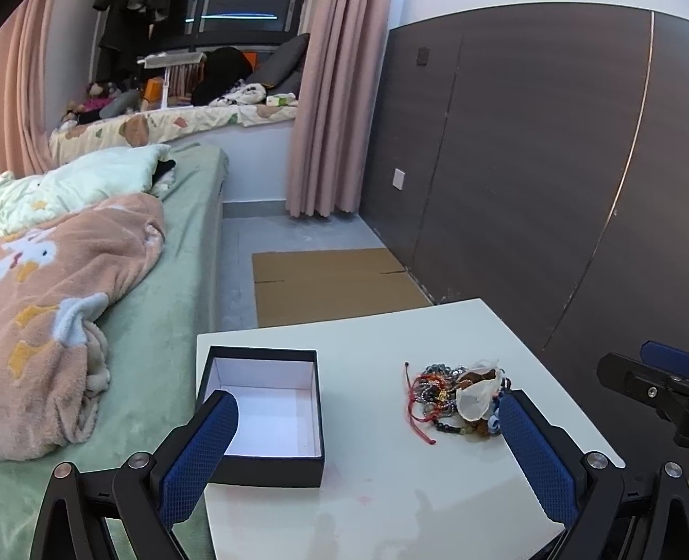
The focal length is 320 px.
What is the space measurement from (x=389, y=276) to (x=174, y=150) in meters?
1.212

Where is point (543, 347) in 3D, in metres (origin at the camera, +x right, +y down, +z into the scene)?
(0.544, 0.179, 0.733)

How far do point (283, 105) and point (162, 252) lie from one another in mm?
1319

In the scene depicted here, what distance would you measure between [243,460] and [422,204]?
4.083ft

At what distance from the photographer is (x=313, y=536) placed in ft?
0.633

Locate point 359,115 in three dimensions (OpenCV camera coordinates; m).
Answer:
(0.065, -0.881, 1.531)

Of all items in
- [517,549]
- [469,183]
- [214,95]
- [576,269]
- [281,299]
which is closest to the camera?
[517,549]

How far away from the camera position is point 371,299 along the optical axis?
49.01 inches

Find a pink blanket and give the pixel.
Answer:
[30,303]

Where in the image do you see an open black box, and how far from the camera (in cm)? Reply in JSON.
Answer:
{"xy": [267, 414], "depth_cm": 28.9}

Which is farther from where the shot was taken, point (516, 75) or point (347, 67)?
point (347, 67)

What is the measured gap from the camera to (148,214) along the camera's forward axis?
1.804 ft

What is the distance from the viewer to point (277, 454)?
254mm

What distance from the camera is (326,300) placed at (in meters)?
1.209

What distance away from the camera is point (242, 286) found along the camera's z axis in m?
1.230

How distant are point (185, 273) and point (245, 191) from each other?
134.7 cm

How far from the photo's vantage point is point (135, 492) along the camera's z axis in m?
0.049

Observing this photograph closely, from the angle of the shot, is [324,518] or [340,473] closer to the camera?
[324,518]

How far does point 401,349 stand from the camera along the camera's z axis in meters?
0.395
